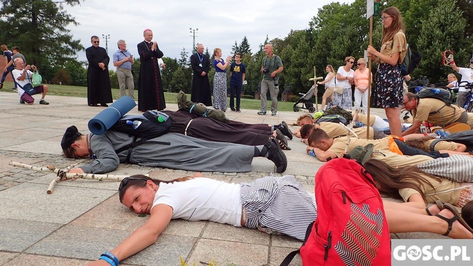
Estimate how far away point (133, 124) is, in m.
3.94
